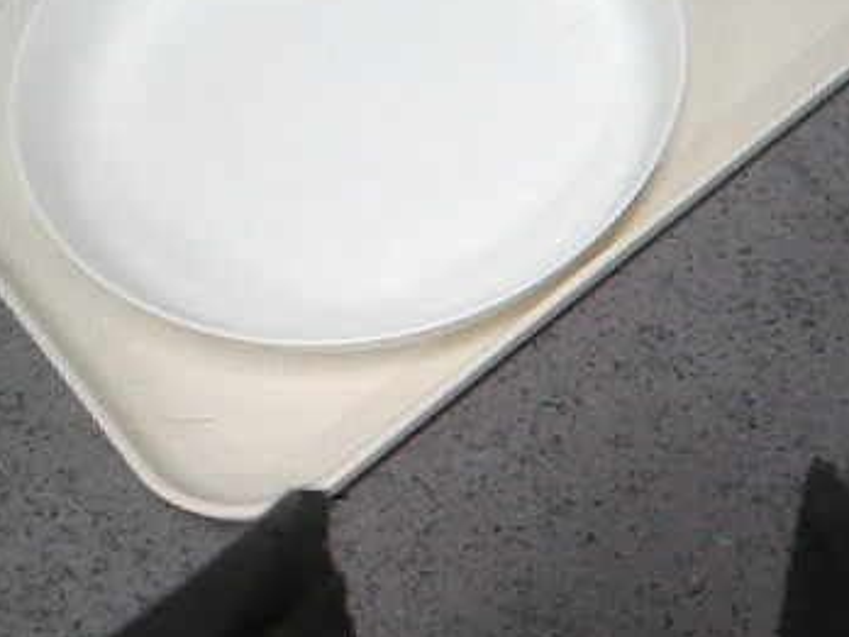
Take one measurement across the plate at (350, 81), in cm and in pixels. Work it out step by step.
Actual size: about 18.4 cm
Edges: (13, 82), (681, 82)
Size in pixels = 681 - 13 = 668 px
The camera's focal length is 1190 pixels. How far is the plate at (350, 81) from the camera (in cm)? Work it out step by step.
Distance = focal length * actual size / size in pixels = 1190 * 18.4 / 668 = 32.8 cm
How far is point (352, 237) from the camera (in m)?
0.321
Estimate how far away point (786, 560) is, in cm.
27.7
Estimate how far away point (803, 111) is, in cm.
33.5
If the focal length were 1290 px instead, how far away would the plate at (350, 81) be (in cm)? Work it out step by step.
Distance = focal length * actual size / size in pixels = 1290 * 18.4 / 668 = 35.5 cm
